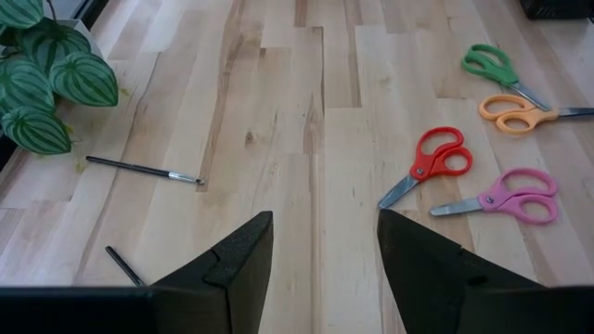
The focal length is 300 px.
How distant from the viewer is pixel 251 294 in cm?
7.8

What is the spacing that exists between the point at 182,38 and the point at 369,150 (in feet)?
1.044

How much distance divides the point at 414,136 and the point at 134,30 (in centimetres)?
43.0

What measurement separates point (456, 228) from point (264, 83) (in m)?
0.268

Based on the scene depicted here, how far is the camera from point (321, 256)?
26.3 centimetres

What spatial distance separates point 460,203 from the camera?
0.903 ft

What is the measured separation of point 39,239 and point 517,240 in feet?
1.448

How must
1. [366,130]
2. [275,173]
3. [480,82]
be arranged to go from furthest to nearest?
1. [480,82]
2. [366,130]
3. [275,173]

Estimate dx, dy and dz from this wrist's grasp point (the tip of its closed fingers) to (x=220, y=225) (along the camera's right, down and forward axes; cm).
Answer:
(-8.5, 3.4, 17.3)

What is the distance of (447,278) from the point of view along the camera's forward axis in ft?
0.209

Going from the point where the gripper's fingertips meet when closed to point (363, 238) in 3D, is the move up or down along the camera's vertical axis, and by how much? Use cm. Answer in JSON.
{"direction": "down", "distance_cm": 4.3}

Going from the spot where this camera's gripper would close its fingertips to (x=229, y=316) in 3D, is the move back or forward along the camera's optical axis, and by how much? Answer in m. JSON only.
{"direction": "back", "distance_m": 0.047}

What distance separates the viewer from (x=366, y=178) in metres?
0.299

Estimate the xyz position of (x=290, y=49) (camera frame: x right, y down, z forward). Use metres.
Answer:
(-0.012, -0.162, 0.405)

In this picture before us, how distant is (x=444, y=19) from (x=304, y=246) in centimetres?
37.7

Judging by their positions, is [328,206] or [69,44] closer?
[328,206]

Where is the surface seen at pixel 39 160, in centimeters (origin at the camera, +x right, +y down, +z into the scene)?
(-29.3, -1.1, 33.5)

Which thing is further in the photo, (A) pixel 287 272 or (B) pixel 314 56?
(B) pixel 314 56

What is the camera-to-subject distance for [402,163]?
0.306m

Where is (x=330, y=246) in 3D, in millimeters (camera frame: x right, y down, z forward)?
(28, 68, 267)

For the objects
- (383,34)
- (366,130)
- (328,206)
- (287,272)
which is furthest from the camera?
(383,34)

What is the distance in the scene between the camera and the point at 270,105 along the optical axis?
0.356m

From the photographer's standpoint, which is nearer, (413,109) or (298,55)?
(413,109)

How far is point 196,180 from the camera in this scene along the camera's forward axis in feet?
1.014

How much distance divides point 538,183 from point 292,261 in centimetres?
24.6

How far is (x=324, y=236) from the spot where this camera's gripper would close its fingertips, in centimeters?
16.8

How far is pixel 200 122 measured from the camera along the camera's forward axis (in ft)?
1.145
